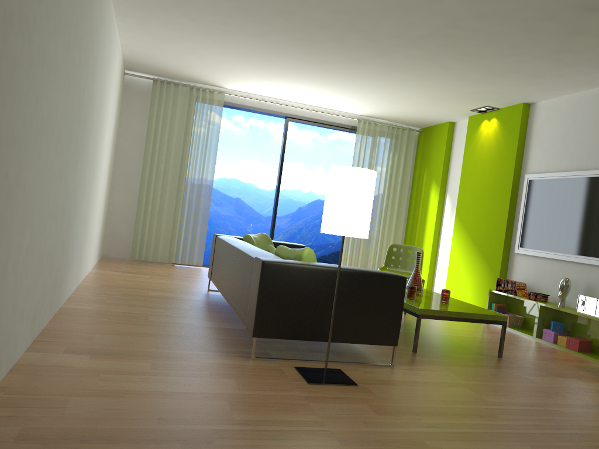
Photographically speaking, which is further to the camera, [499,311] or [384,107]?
[384,107]

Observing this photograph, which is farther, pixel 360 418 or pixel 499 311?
pixel 499 311

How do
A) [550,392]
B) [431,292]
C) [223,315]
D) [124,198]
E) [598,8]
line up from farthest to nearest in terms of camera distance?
[124,198] → [431,292] → [223,315] → [598,8] → [550,392]

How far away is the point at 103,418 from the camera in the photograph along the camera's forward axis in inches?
83.1

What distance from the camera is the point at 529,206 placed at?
5.98m

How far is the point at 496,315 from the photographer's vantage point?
13.8ft

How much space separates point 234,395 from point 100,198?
412 centimetres

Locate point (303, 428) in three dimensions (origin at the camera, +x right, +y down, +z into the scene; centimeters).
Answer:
(2, 90, 228)

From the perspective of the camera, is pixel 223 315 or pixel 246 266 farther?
pixel 223 315

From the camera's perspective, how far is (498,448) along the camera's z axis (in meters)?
2.35

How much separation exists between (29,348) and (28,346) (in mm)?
44

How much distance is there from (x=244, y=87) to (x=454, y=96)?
2.89 meters

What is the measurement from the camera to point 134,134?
7356mm

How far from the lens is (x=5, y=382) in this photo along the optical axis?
7.72 feet

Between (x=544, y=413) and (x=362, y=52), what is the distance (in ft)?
12.0

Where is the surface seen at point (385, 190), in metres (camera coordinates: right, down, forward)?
(1.38, -0.54, 8.36)

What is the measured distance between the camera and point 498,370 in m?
3.78

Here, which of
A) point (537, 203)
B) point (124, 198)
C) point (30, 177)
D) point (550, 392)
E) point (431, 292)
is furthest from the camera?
point (124, 198)

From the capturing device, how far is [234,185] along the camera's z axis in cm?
1401

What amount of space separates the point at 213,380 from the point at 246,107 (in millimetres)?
5646

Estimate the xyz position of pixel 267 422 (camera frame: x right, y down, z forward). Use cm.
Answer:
(-14, 88, 229)

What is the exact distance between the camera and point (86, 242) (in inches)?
204

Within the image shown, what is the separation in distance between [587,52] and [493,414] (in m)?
3.27
